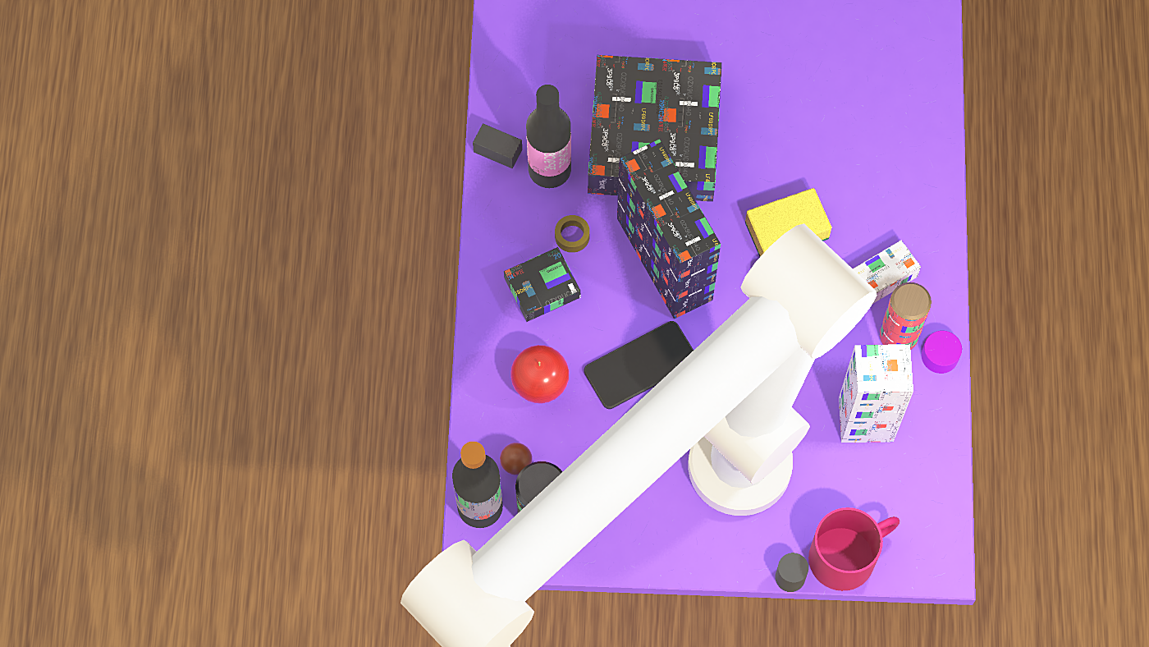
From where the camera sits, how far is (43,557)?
4.08m

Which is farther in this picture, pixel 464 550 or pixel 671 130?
pixel 671 130

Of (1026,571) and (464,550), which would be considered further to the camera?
(1026,571)

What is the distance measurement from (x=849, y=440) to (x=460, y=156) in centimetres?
137.8

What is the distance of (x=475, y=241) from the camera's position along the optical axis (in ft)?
10.80

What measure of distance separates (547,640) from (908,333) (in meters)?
1.12

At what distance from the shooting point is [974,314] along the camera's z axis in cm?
423.4

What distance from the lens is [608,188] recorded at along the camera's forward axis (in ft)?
10.81

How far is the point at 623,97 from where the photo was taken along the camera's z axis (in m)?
3.30

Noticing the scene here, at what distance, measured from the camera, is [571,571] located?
10.257 feet

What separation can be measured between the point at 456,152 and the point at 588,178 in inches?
43.71

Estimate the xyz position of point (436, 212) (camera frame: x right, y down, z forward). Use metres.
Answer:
(-0.249, -0.200, 4.306)

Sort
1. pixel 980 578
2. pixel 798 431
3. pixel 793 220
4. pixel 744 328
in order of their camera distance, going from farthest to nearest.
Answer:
pixel 980 578
pixel 793 220
pixel 798 431
pixel 744 328

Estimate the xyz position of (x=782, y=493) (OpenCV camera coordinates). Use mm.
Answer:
(273, 222, 3144)

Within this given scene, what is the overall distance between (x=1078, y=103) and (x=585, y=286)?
4.846ft

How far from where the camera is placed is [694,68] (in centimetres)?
331.3

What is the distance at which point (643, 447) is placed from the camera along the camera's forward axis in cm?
268.0
